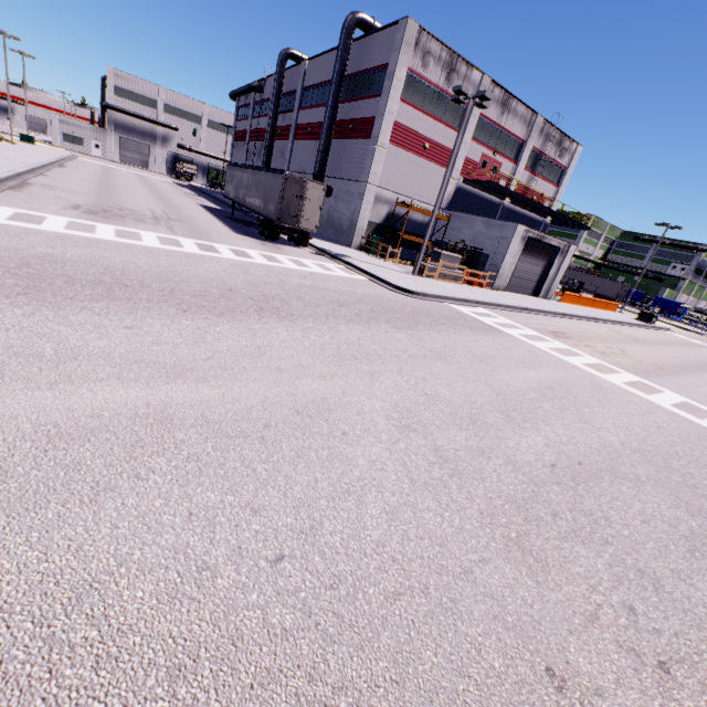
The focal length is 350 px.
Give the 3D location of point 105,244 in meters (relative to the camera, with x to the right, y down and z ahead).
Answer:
(-7.82, -3.43, 11.14)

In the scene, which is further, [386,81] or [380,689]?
[386,81]

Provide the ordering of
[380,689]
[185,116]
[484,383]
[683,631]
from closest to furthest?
1. [380,689]
2. [683,631]
3. [484,383]
4. [185,116]

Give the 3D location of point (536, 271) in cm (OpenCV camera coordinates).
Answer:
(1532, -690, 2962)

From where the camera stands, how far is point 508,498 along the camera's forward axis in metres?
4.68

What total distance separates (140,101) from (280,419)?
288ft

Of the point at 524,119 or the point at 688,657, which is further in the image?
the point at 524,119

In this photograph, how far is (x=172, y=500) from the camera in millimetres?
3346

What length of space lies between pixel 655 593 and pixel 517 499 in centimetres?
155

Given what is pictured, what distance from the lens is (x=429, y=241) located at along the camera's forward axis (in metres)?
30.4

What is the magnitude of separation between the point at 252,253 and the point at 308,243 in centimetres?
731

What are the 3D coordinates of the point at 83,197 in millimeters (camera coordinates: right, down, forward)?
(-14314, -8284, 18734)

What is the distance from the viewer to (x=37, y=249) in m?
9.04

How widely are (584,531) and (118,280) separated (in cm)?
1029

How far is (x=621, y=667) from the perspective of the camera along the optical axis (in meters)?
2.99

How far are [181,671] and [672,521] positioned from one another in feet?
21.2

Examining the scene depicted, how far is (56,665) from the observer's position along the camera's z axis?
212 centimetres

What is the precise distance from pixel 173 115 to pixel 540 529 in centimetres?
9067

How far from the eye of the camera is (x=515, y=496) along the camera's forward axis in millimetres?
4766

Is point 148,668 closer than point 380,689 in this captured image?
Yes

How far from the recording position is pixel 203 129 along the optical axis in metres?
73.4

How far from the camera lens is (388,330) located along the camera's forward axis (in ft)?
34.4

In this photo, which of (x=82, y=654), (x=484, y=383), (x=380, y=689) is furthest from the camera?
(x=484, y=383)
